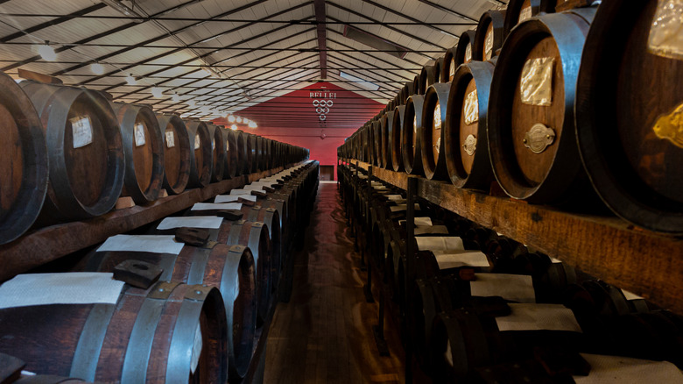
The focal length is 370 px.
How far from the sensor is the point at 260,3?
11156 millimetres

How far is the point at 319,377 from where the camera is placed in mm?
2988

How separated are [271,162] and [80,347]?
629 cm

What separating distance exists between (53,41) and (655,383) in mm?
13354

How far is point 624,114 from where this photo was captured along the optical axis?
680 mm

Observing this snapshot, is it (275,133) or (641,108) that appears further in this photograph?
(275,133)

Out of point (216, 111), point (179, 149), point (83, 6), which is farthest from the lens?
point (216, 111)

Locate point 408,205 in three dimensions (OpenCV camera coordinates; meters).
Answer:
(0.43, 0.09, 2.37)

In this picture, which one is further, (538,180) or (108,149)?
(108,149)

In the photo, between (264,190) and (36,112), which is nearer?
(36,112)

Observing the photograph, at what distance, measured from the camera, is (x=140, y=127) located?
7.13 feet

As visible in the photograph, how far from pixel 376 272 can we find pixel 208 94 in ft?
59.5

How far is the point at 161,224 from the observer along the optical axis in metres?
2.08

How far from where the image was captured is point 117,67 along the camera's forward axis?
503 inches

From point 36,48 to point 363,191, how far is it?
10.1 metres

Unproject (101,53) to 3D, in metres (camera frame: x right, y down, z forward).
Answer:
(-7.58, -4.35, 11.53)

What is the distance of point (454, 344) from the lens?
1.54m

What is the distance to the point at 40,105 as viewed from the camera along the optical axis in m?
1.37

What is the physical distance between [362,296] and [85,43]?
10812 millimetres

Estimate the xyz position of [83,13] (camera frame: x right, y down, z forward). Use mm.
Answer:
(-6273, -4334, 8891)

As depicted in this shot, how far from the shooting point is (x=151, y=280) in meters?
1.30

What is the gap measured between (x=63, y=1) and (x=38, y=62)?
14.8 feet

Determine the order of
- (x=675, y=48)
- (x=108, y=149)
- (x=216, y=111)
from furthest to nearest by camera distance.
(x=216, y=111)
(x=108, y=149)
(x=675, y=48)
